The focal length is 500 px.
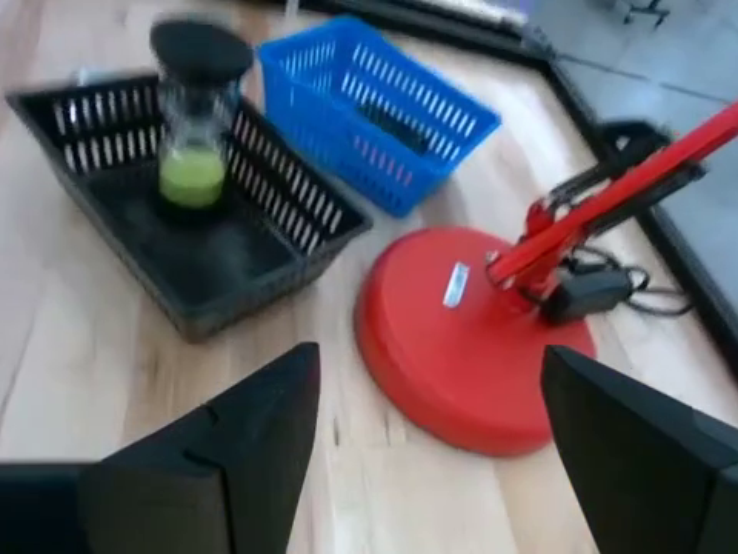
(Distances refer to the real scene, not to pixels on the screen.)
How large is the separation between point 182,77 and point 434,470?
0.218m

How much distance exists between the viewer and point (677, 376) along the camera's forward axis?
13.45 inches

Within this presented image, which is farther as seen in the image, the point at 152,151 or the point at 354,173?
the point at 354,173

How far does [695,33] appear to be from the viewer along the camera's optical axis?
179.37 inches

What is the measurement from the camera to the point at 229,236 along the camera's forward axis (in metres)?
0.298

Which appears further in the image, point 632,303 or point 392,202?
point 632,303

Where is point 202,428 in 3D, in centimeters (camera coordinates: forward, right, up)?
(6.8, -2.2, -2.0)

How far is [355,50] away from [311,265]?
24.4 centimetres

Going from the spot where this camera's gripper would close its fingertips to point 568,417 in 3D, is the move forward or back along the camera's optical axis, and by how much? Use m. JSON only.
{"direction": "back", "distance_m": 0.017}

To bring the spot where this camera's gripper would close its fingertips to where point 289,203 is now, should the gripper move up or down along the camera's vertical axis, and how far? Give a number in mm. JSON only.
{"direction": "up", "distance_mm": 62}

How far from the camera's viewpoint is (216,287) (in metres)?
0.273

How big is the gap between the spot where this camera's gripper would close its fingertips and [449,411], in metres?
0.144

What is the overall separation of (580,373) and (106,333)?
22.3 centimetres

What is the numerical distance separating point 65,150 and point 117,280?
0.260 feet

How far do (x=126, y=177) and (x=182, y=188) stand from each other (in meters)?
0.046

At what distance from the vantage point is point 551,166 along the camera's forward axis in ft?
1.545

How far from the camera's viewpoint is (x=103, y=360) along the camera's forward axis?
23.1 cm

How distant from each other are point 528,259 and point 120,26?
36.7 cm

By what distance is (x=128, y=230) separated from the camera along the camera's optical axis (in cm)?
27.9

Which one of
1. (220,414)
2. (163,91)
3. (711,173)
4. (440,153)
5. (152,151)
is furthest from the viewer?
(711,173)

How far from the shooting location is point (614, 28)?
3.986 metres

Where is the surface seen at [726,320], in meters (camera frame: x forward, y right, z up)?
(0.373, 0.276, -0.034)

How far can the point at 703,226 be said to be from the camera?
2.417 m

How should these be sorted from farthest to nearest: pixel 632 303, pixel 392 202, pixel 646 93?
pixel 646 93, pixel 632 303, pixel 392 202

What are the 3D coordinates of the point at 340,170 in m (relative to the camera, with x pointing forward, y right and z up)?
(0.357, -0.020, 0.076)

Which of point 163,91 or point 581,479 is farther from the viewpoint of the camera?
point 163,91

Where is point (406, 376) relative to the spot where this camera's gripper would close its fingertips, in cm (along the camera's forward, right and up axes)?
(14.1, 0.5, -3.0)
